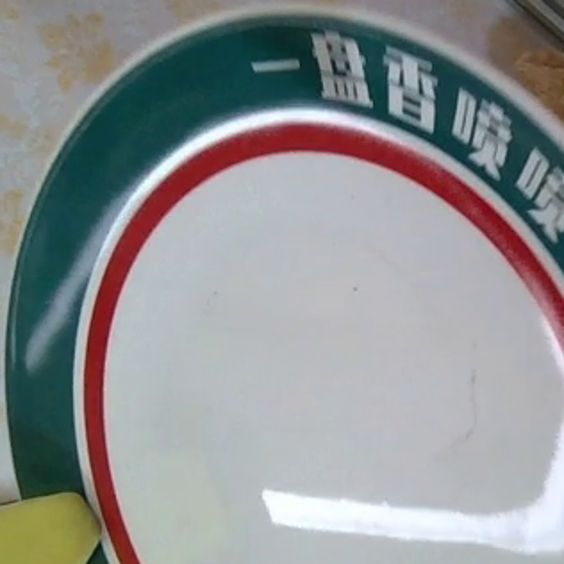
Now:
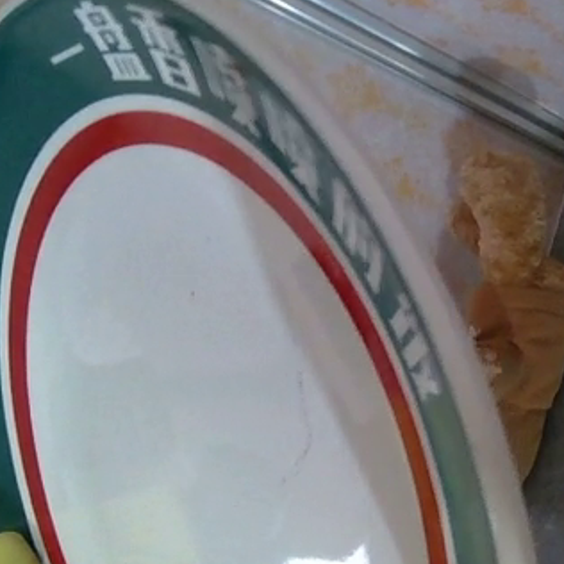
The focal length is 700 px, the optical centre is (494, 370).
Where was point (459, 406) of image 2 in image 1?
moved
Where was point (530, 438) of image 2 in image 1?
hidden
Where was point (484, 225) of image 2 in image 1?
hidden
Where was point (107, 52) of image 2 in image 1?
moved
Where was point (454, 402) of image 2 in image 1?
moved
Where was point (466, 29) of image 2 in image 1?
out of view
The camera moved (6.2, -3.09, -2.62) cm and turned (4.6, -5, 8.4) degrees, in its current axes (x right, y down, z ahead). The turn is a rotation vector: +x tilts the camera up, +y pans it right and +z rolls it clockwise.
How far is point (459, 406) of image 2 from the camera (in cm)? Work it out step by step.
Same point in image 1: it moved, so can't triangulate
Depth by eye ≈ 6.9 cm
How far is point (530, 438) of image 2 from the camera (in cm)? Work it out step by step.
Same point in image 1: hidden, so can't triangulate
Depth by eye ≈ 60.1 cm
